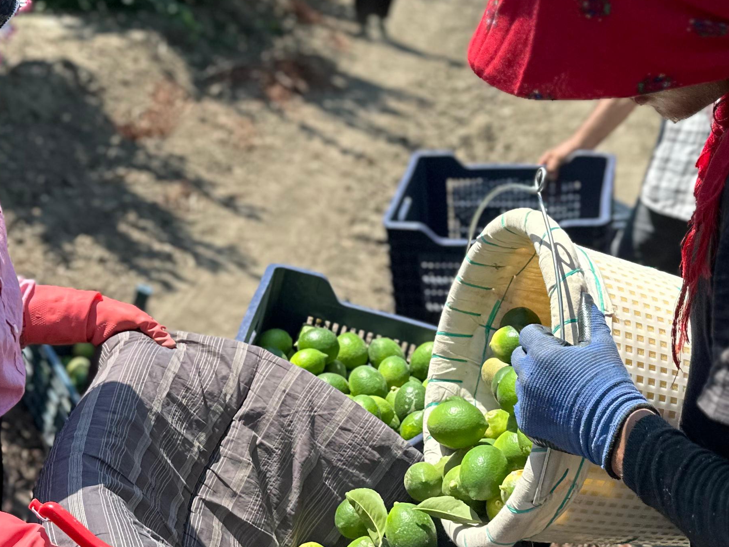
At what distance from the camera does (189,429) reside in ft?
7.31

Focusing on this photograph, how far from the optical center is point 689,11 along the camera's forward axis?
123 cm

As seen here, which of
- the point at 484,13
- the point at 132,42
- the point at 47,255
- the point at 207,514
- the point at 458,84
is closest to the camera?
the point at 484,13

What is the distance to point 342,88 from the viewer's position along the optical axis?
940 centimetres

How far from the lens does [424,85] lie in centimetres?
1003

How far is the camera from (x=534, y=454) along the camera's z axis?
6.13 feet

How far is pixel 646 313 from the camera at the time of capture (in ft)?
6.70

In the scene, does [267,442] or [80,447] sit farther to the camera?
[267,442]

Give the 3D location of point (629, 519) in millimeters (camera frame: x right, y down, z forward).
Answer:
(451, 416, 1983)

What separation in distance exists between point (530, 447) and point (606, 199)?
1.90 m

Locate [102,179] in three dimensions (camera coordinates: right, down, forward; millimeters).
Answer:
(-1508, -543, 6384)

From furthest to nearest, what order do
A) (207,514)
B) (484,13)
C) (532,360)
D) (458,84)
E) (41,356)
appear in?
1. (458,84)
2. (41,356)
3. (207,514)
4. (532,360)
5. (484,13)

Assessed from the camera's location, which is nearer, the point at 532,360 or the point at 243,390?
the point at 532,360

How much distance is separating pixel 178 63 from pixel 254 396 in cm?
649

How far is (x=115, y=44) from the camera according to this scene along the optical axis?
8031 mm

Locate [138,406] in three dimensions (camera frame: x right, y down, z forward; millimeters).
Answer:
(-422, 247, 2104)

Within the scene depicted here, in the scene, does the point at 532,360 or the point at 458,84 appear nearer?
the point at 532,360

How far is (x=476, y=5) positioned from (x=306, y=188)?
820cm

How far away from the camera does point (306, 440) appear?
2.34 m

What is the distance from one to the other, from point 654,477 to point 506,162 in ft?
20.8

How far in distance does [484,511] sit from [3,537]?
985 millimetres

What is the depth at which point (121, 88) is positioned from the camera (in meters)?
7.57

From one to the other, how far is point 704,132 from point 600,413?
238 cm
